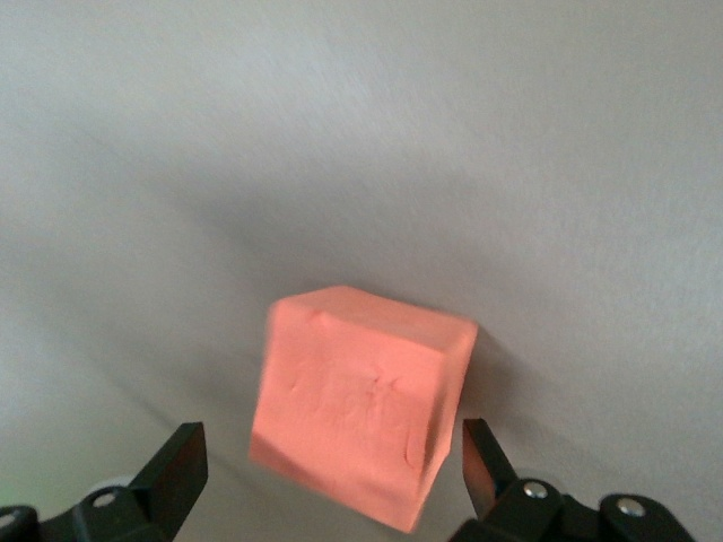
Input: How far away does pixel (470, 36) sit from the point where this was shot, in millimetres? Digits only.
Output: 157
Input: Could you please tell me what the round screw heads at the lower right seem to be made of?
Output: They seem to be made of shiny metal.
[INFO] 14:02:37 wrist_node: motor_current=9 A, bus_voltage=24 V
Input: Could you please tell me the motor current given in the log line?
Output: The motor current is 9 A.
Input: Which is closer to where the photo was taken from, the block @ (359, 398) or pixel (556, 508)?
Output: pixel (556, 508)
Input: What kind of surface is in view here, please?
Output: A plain, light grey surface
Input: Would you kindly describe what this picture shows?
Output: A pinkish-orange block with a slightly dented face sits between the two black fingers of a gripper.
